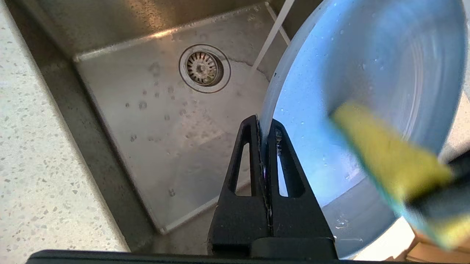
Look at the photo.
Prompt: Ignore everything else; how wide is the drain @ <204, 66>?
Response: 114 mm

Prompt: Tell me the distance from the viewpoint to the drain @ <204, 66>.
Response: 520 mm

